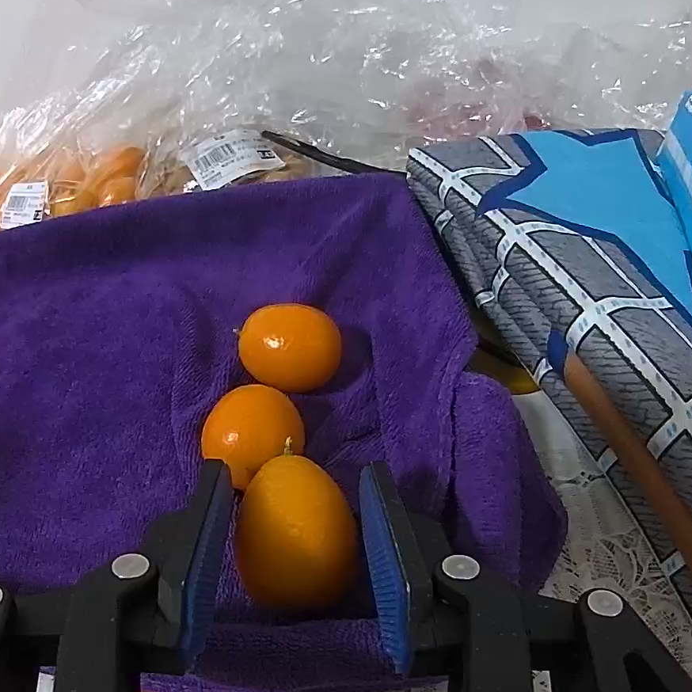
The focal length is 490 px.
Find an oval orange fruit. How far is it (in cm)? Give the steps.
Location: (252, 424)
Edge pixels: (209, 458), (291, 403)
Size in the image = sqrt((291 - 209)^2 + (458 - 403)^2) = 99 px
Physical size ≈ 2.9 cm
Distance from the camera = focal length * physical size / size in the image = 490 * 2.9 / 99 = 14.4 cm
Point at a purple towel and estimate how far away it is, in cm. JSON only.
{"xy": [72, 352], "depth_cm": 21.2}
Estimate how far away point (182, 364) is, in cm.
19.0
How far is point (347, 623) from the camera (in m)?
0.091
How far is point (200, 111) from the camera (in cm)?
29.8
